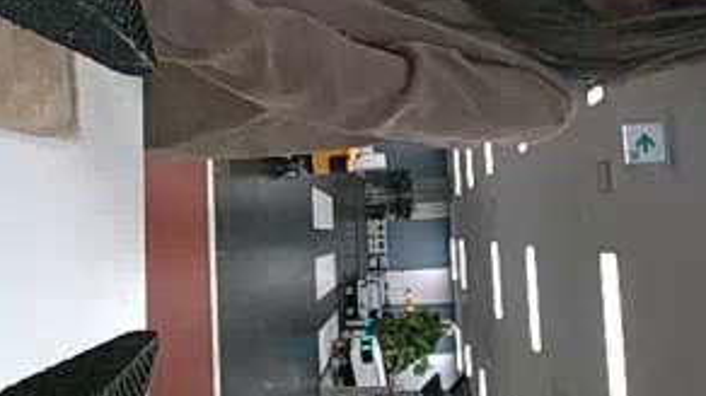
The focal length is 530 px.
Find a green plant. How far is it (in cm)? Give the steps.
Pixel: (409, 334)
Edges: (411, 315), (411, 365)
Span in the image = 365 - 315 = 50 px
Physical span: about 89.6 cm
Depth = focal length * physical span / span in the image = 530 * 89.6 / 50 = 949.8 cm
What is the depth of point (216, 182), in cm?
332.5
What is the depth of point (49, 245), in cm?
45.2
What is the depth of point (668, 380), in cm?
320.3
